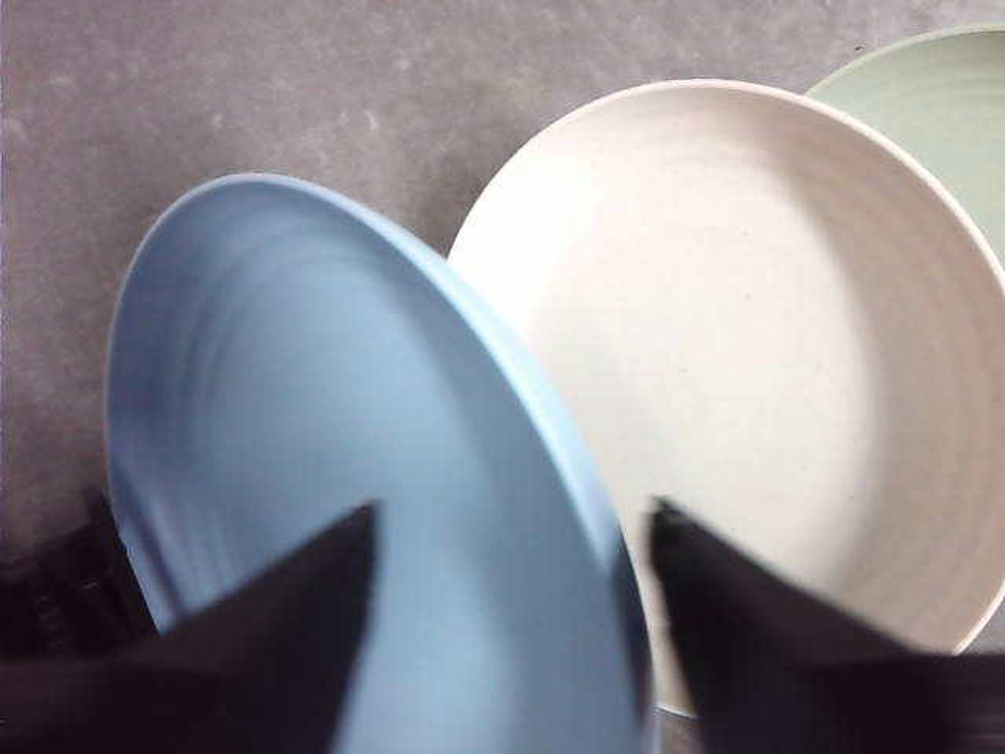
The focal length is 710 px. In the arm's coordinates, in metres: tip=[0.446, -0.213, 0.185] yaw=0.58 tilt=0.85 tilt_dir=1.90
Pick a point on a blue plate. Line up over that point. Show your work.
Blue plate: pixel (313, 410)
Where the gripper would land: (486, 548)
Offset right in the picture ≈ -0.039 m
Offset up in the picture ≈ 0.040 m
Picture right, in the arm's axes = (cos(yaw), sin(yaw)) = (cos(0.58), sin(0.58)) = (0.836, 0.548)
Picture up, in the arm's axes = (-sin(yaw), cos(yaw)) = (-0.548, 0.836)
Move = offset right · picture right + offset up · picture up = -0.039 · (0.836, 0.548) + 0.040 · (-0.548, 0.836) = (-0.055, 0.012) m
Goal = tip + move = (0.446, -0.213) + (-0.055, 0.012) = (0.391, -0.201) m
Distance to move = √((-0.055)² + 0.012²) = 0.056 m
Lined up before moving (within 0.02 m)? 0.056 ≥ 0.02, so no
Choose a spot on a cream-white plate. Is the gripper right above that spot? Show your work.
Cream-white plate: pixel (754, 346)
Where the gripper would land: (486, 548)
Offset right in the picture ≈ 0.094 m
Offset up in the picture ≈ 0.076 m
Picture right, in the arm's axes = (cos(yaw), sin(yaw)) = (cos(0.58), sin(0.58)) = (0.836, 0.548)
Picture up, in the arm's axes = (-sin(yaw), cos(yaw)) = (-0.548, 0.836)
Move = offset right · picture right + offset up · picture up = 0.094 · (0.836, 0.548) + 0.076 · (-0.548, 0.836) = (0.037, 0.115) m
Goal = tip + move = (0.446, -0.213) + (0.037, 0.115) = (0.483, -0.098) m
Distance to move = √(0.037² + 0.115²) = 0.121 m
Lined up (within 0.02 m)? 0.121 ≥ 0.02, so no
